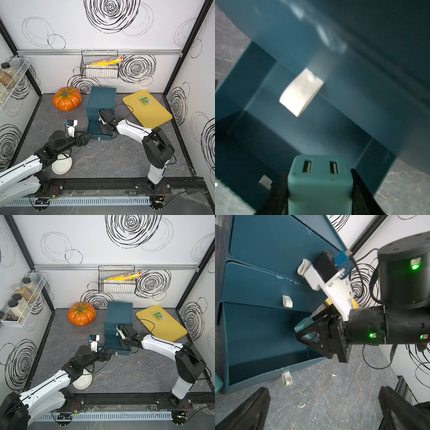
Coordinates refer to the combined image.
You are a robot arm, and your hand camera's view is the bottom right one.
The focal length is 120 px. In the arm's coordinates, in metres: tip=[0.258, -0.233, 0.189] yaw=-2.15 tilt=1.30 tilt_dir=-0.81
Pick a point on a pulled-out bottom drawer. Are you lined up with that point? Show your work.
Pulled-out bottom drawer: at (265, 345)
Spot straight below the gripper: (255, 418)
Gap right in the picture ≈ -0.025 m (measured in the arm's xy plane; from this camera angle, the point appears right of the landing spot)
Gap up in the picture ≈ 0.122 m
Picture right, in the arm's axes = (cos(yaw), sin(yaw)) = (cos(-2.15), sin(-2.15)) = (-0.547, -0.837)
Picture up, in the arm's axes = (-sin(yaw), cos(yaw)) = (0.837, -0.547)
Move = gap right × picture right + gap up × picture up = -0.025 × (-0.547, -0.837) + 0.122 × (0.837, -0.547) = (0.116, -0.046) m
New position = tip + move = (0.258, -0.233) + (0.116, -0.046) = (0.374, -0.279) m
Length of the move = √(0.116² + (-0.046)²) = 0.125 m
Lined up (within 0.02 m)? 0.125 ≥ 0.02, so no
